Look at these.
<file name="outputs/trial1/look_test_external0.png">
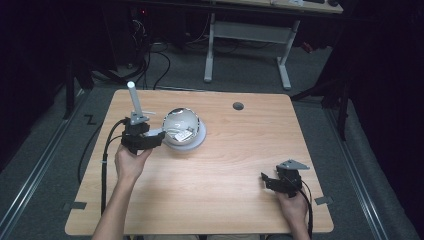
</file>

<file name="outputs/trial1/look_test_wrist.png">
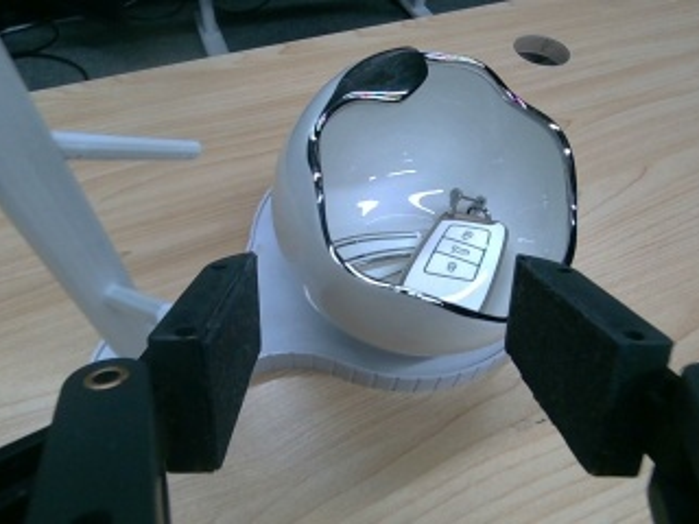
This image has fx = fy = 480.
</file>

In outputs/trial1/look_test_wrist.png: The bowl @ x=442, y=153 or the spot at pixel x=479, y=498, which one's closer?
The spot at pixel x=479, y=498.
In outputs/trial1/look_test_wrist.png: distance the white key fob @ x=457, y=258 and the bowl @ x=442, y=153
5.9 centimetres.
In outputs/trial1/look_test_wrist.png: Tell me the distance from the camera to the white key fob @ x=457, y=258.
22.3 centimetres.
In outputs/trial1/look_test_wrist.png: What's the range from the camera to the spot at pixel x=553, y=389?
8.6 centimetres.
